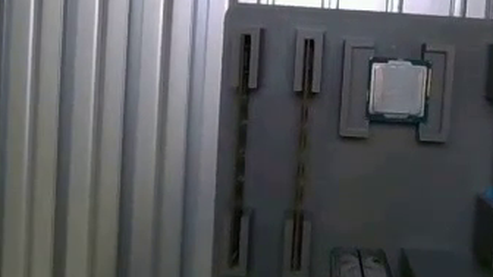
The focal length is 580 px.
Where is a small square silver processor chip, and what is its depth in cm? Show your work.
Pixel: (398, 79)
Opposite edges: (398, 59), (398, 120)
Apparent size = 120 - 59 = 61 px
Actual size ≈ 3.6 cm
Distance from the camera = focal length · actual size / apparent size = 580 · 3.6 / 61 = 34.2 cm
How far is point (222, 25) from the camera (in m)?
0.35
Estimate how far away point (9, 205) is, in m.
0.36
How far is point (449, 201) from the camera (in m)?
0.35
